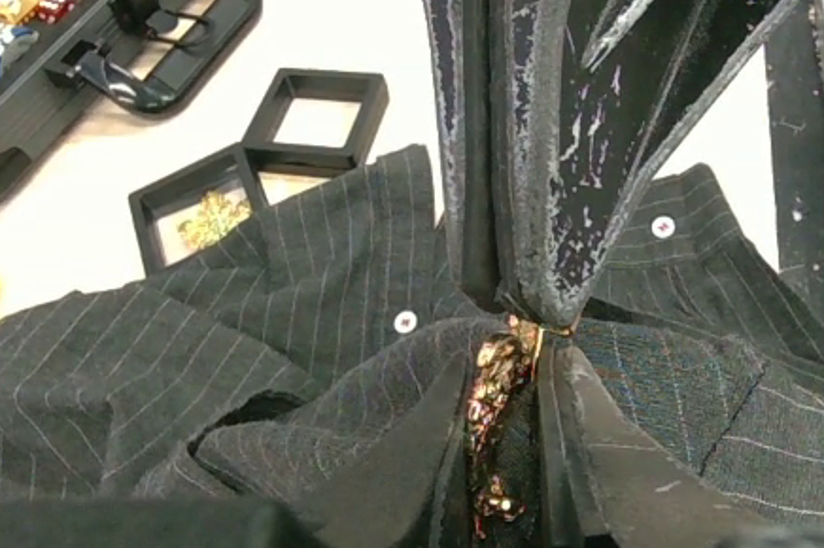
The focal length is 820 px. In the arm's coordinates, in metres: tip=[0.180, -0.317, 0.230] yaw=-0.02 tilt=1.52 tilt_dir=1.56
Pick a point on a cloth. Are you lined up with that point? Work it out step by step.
Cloth: at (212, 380)
Spot straight below the gripper: (517, 368)
Error right in the picture: about -0.149 m
Error up in the picture: about 0.095 m
Picture right, in the arm's axes = (cos(yaw), sin(yaw)) = (cos(-0.02), sin(-0.02)) = (1.000, -0.020)
Picture up, in the arm's axes = (-sin(yaw), cos(yaw)) = (0.020, 1.000)
Move = error right * picture right + error up * picture up = -0.149 * (1.000, -0.020) + 0.095 * (0.020, 1.000) = (-0.147, 0.098) m
Goal = tip + move = (0.180, -0.317) + (-0.147, 0.098) = (0.033, -0.219) m
Distance to move = sqrt((-0.147)^2 + 0.098^2) = 0.177 m
Lined up (within 0.02 m)? 0.177 >= 0.02, so no
